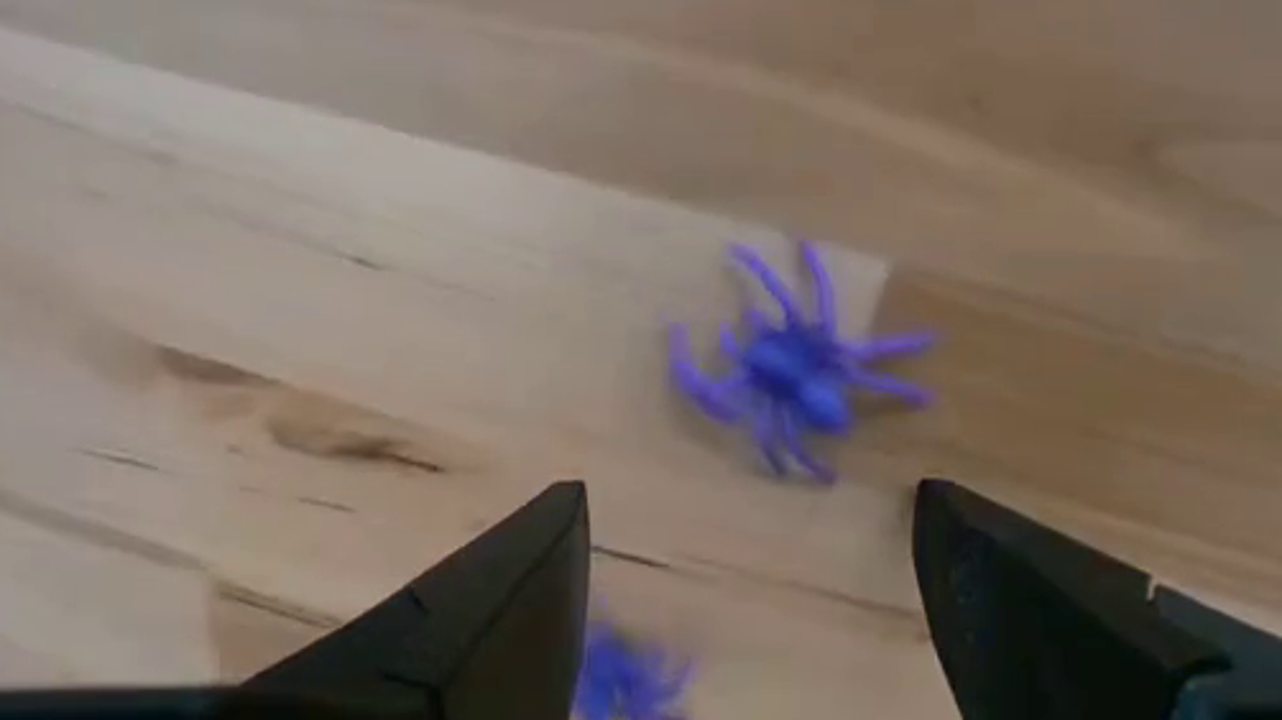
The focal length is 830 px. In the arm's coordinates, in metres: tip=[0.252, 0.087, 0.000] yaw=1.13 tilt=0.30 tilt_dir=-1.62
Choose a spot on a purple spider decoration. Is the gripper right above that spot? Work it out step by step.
Purple spider decoration: pixel (780, 394)
Spot straight below the gripper: (777, 477)
Error right in the image ≈ -0.001 m
Error up in the image ≈ 0.013 m
Image right, in the arm's axes = (cos(yaw), sin(yaw)) = (cos(1.13), sin(1.13)) = (0.427, 0.904)
Image up, in the arm's axes = (-sin(yaw), cos(yaw)) = (-0.904, 0.427)
Move = error right * image right + error up * image up = -0.001 * (0.427, 0.904) + 0.013 * (-0.904, 0.427) = (-0.012, 0.005) m
Goal = tip + move = (0.252, 0.087) + (-0.012, 0.005) = (0.240, 0.092) m
Length of the move = sqrt((-0.012)^2 + 0.005^2) = 0.013 m
Lined up (within 0.02 m)? 0.013 < 0.02, so yes
